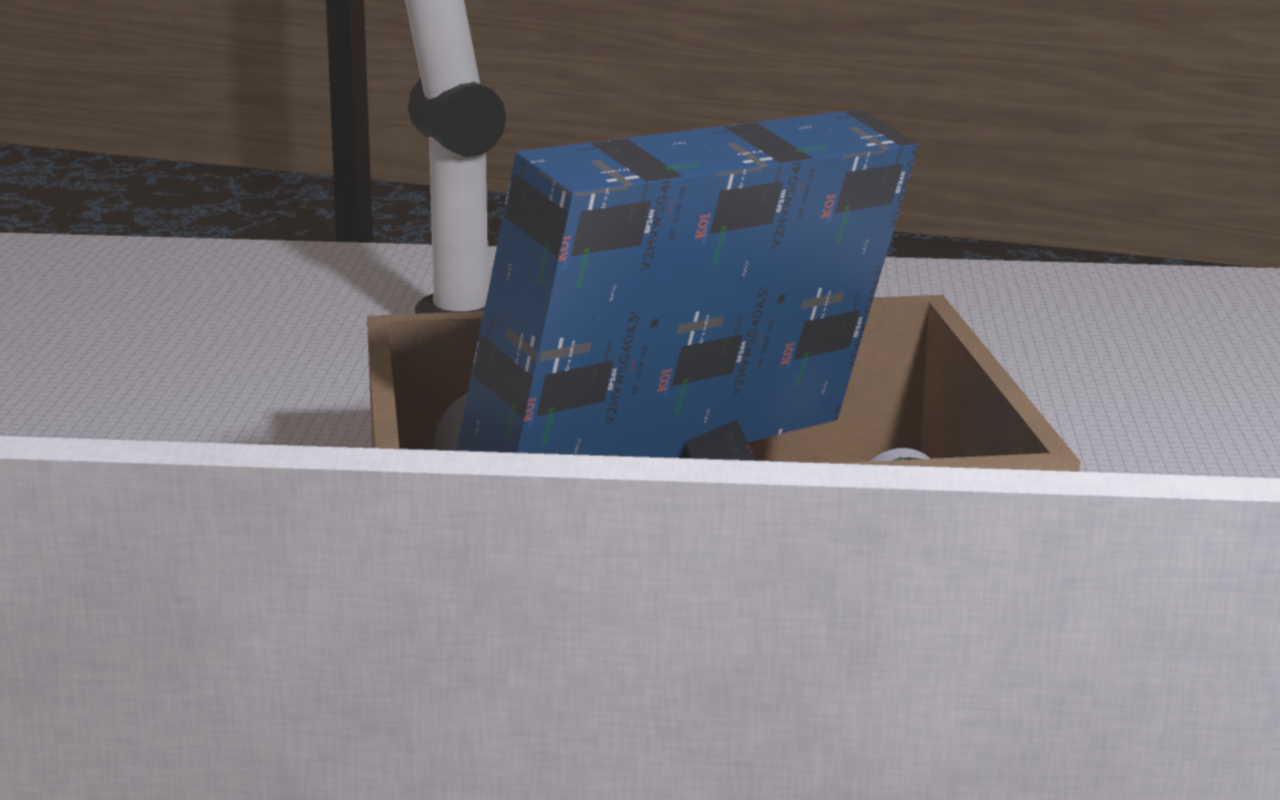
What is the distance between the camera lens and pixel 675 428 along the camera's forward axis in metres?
1.336

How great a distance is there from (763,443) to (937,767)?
0.758 meters

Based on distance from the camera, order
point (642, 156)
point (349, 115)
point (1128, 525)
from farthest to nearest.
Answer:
point (349, 115), point (642, 156), point (1128, 525)

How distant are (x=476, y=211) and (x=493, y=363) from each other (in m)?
0.495

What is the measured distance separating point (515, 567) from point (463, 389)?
2.396 feet

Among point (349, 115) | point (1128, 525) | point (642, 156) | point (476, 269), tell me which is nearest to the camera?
point (1128, 525)

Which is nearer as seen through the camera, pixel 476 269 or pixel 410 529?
pixel 410 529

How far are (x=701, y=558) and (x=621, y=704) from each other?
0.215 feet

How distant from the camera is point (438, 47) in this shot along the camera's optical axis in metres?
1.674

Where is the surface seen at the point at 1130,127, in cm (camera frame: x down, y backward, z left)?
(-51.7, -417.4, -93.0)

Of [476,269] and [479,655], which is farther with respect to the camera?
[476,269]

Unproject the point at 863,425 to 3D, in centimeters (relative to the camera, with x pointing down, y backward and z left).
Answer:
(1.8, -155.2, -15.8)

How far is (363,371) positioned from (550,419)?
0.499 meters

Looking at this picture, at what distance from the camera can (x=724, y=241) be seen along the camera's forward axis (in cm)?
127.6

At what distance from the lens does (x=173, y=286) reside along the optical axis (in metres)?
1.918

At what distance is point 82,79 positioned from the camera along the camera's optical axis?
4839 mm

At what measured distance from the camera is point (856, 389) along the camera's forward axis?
1.542 metres

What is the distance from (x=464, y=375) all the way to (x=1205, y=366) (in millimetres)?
625

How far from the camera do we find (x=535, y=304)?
3.993 feet

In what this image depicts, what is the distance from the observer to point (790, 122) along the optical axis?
133.3 cm

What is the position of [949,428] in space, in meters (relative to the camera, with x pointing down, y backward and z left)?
(0.019, -1.486, -0.209)

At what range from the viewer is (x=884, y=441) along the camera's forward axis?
155.9cm
